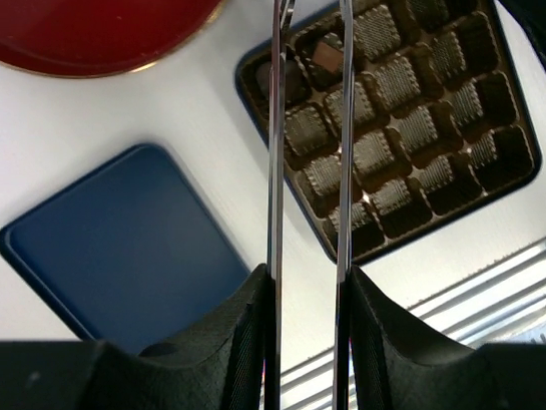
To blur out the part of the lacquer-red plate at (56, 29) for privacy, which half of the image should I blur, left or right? left
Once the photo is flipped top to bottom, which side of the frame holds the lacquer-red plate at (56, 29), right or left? left
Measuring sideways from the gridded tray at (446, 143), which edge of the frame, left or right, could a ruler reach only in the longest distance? left
